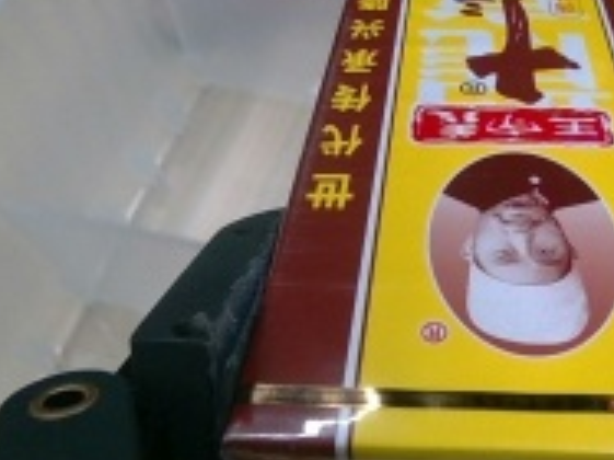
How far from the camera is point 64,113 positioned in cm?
23.5

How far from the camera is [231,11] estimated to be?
10.34 inches

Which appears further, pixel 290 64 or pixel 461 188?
pixel 290 64

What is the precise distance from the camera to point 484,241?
0.086 m

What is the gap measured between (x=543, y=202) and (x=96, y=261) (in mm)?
167

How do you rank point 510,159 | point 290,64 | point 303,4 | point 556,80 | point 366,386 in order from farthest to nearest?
point 290,64, point 303,4, point 556,80, point 510,159, point 366,386

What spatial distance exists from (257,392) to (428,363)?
0.69 inches

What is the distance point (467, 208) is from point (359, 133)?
0.89 inches

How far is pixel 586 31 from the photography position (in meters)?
0.134

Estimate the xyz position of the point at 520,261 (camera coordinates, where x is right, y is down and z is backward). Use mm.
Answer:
(26, 4, -83)

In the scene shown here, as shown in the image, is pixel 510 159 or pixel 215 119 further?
pixel 215 119

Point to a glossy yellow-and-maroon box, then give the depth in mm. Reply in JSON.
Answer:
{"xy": [523, 228], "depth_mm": 86}

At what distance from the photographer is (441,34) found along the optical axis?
0.446 feet

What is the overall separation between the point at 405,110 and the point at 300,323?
0.044m

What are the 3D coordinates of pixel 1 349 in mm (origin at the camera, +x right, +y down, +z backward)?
(-86, 34, -226)

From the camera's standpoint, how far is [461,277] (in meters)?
0.082

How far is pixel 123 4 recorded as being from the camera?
0.831 feet

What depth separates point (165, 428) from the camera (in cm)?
7.3
